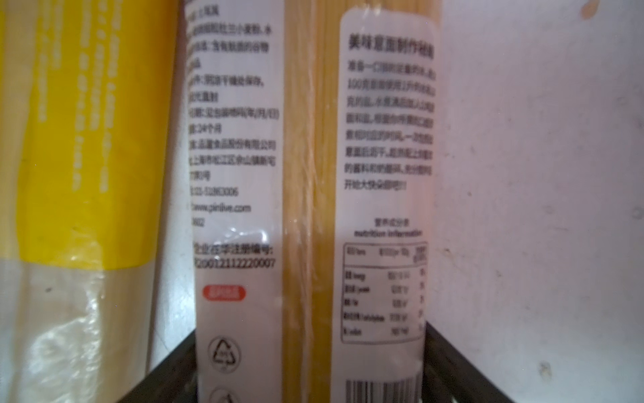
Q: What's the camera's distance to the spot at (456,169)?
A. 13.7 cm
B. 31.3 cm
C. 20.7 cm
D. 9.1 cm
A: D
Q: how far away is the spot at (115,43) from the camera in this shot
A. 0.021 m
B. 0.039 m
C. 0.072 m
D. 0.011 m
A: C
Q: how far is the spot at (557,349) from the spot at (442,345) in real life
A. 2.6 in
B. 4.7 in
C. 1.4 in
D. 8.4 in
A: A
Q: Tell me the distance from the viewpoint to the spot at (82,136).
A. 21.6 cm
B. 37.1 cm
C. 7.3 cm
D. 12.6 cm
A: C
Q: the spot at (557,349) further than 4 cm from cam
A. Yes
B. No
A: A
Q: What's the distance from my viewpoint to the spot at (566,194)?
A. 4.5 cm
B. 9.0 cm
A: B
